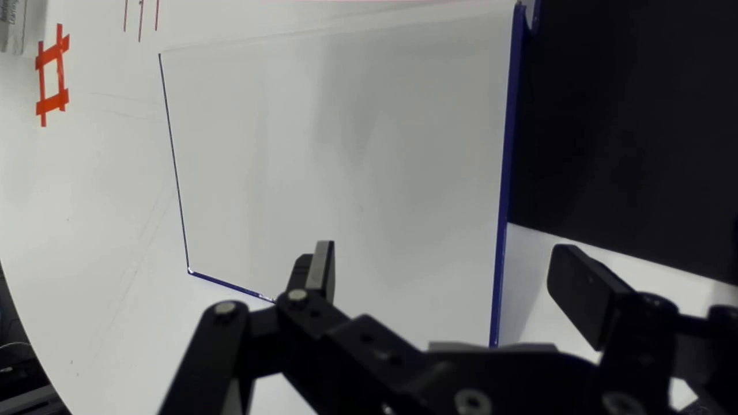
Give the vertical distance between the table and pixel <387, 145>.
Its height is 1 inch.

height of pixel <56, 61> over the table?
Its height is 0 inches.

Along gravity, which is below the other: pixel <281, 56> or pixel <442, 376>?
It's pixel <281, 56>.

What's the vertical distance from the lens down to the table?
The camera is at 8 inches.

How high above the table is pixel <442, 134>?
It's 1 inch up.

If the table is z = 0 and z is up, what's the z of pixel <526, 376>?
It's 5 inches up.

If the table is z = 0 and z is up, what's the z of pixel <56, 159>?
It's 0 inches up.

